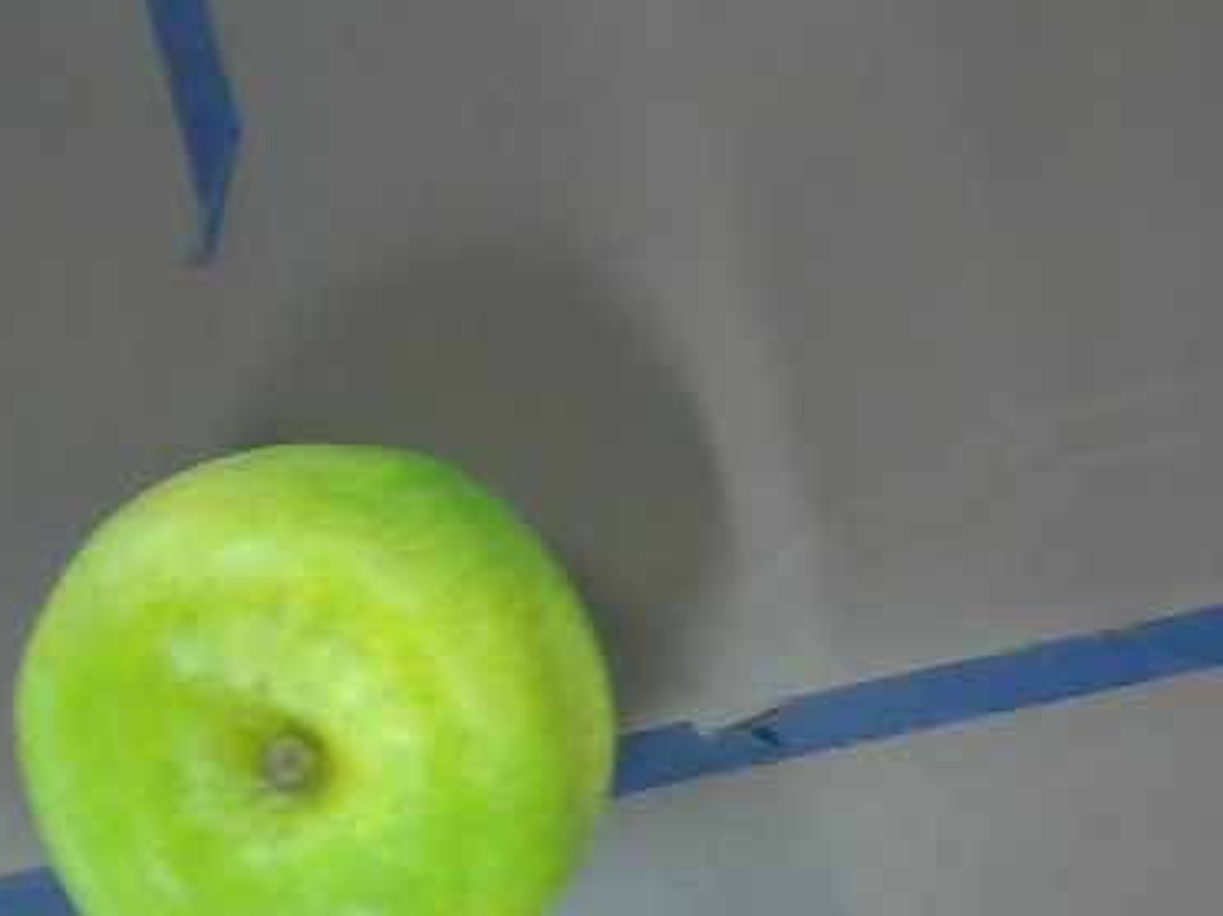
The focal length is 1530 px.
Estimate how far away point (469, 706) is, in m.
0.20
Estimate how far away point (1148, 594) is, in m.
0.25
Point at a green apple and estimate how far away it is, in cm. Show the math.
Position in the image: (314, 696)
Edge pixels: (45, 832), (589, 622)
Apparent span = sqrt((589 - 45)^2 + (832 - 622)^2) = 583 px
Actual span ≈ 8.0 cm
Depth = focal length * actual span / apparent span = 1530 * 8.0 / 583 = 21.0 cm
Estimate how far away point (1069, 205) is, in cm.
24.3
